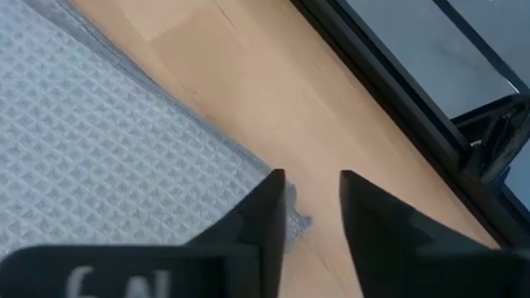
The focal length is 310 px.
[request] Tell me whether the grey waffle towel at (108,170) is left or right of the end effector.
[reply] left
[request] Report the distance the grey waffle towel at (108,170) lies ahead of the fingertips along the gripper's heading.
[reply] 5.4 cm
